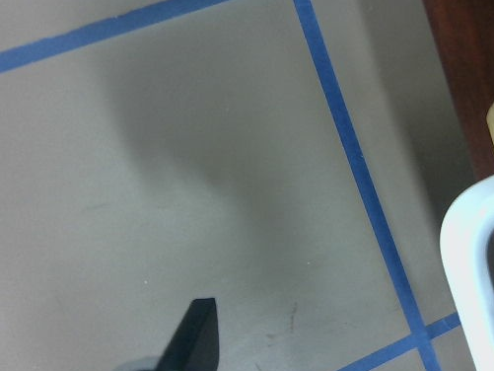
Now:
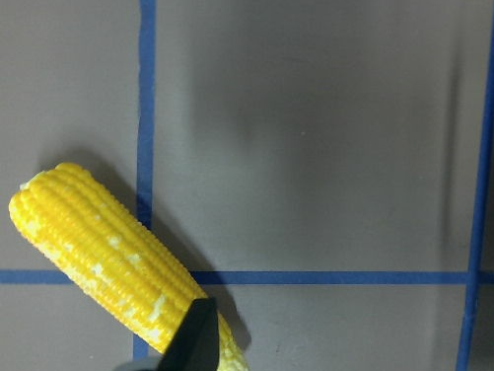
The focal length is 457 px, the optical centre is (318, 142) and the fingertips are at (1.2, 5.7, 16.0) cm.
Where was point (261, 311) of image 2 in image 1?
out of view
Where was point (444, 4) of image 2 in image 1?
[245, 62]
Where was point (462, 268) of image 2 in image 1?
[406, 332]
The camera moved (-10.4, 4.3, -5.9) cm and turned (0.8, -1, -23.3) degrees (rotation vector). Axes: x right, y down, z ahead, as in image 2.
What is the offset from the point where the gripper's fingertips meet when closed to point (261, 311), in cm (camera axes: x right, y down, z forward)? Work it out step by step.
Match in image 1: out of view, so can't triangulate
Depth by eye ≈ 32.8 cm
Right of the camera = (x - centre x) * depth / focal length = (261 - 318) * 32.8 / 457 = -4.1 cm
Down from the camera = (y - centre y) * depth / focal length = (311 - 142) * 32.8 / 457 = 12.1 cm
From the fingertips = (right, down, depth) - fingertips = (-4.1, 12.1, 32.8) - (1.2, 5.7, 16.0) = (-5.3, 6.4, 16.8) cm
Would closing now pinch that exact spot? no
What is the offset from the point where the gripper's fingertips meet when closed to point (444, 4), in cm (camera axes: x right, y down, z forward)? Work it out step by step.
Match in image 1: (245, 62)
Lens distortion: small
Corrected for the turn = (245, 62) rotated by (-0.8, 1, 23.3) degrees = (289, 48)
Parallax in x = 289 - 444 = -155 px
Pixels from centre = 289 - 318 = -29 px
Depth = (focal length * move right - pixels from centre * move ahead) / parallax = (457 * (-10.4) - (-29) * (-5.9)) / (-155) = (-4752.8 - 171.1) / (-155) = -4923.9 / (-155) = 31.8 cm
Right of the camera = (x - centre x) * depth / focal length = (444 - 318) * 31.8 / 457 = 8.8 cm
Down from the camera = (y - centre y) * depth / focal length = (4 - 142) * 31.8 / 457 = -9.6 cm
From the fingertips = (right, down, depth) - fingertips = (8.8, -9.6, 31.8) - (1.2, 5.7, 16.0) = (7.6, -15.3, 15.8) cm
Would closing now pinch that exact spot? no
